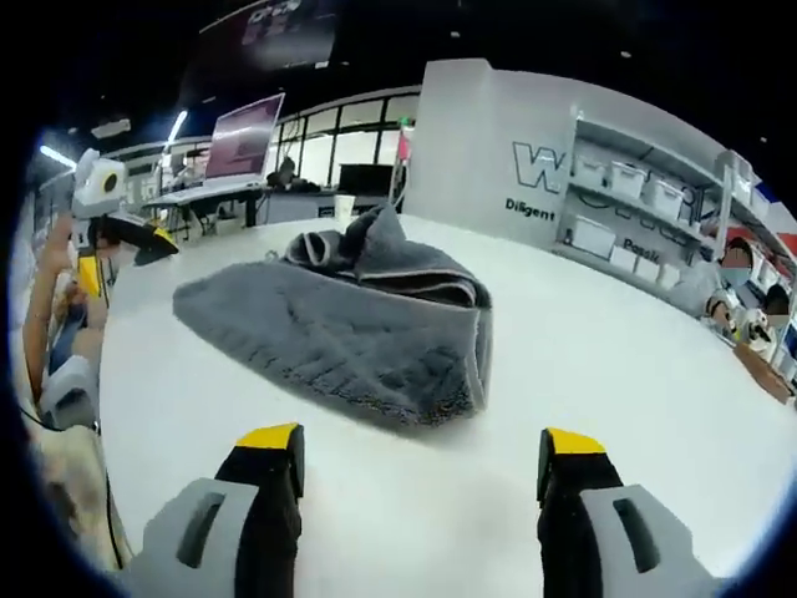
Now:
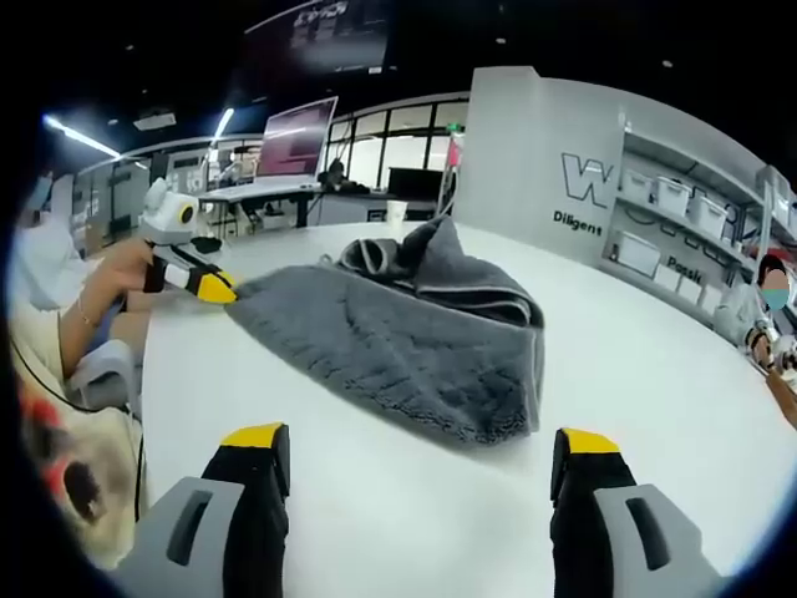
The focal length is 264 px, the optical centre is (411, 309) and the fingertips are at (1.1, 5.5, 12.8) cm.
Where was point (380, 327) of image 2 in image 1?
[318, 314]
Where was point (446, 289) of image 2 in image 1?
[387, 275]
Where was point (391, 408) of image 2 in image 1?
[329, 393]
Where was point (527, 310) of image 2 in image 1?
[471, 291]
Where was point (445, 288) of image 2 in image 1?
[386, 274]
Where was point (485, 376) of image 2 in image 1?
[424, 356]
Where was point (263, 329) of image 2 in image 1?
[207, 326]
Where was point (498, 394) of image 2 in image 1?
[438, 373]
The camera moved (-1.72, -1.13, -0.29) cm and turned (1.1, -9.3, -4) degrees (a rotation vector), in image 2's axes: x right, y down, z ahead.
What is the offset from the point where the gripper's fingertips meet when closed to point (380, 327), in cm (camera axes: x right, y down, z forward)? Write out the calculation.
Match in image 1: (318, 314)
Lens distortion: too large to triangulate
Estimated depth ≈ 24.6 cm
Right of the camera = (x − centre x) × depth ÷ focal length = (380 − 411) × 24.6 ÷ 264 = -2.9 cm
Down from the camera = (y − centre y) × depth ÷ focal length = (327 − 309) × 24.6 ÷ 264 = 1.7 cm
Offset = (right, down, depth) − fingertips = (-2.9, 1.7, 24.6) − (1.1, 5.5, 12.8) = (-4.0, -3.8, 11.8) cm
Between the fingers? no
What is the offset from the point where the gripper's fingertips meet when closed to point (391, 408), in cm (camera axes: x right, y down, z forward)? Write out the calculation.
Match in image 1: (329, 393)
Lens distortion: too large to triangulate
Estimated depth ≈ 16.5 cm
Right of the camera ≈ -1.3 cm
Down from the camera ≈ 6.5 cm
Offset = (right, down, depth) − fingertips = (-1.3, 6.5, 16.5) − (1.1, 5.5, 12.8) = (-2.4, 1.0, 3.7) cm
Between the fingers? no
